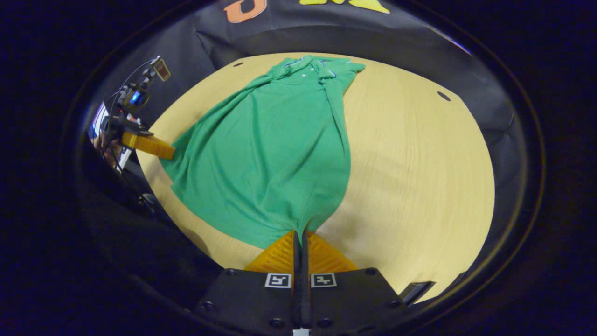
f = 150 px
Input: Say how far the surface at 199,225 is from the table @ 420,163. [centimeters] A rough figure will do.
Output: Looks like 33 cm.
Input: Say how far the shirt @ 274,149 is from the surface at 387,244. [centimeters] A rough figure will do.
Output: Looks like 19 cm.
Input: Say how far the surface at 330,171 is from the surface at 224,108. [centimeters] A rough figure will do.
Output: Looks like 25 cm.
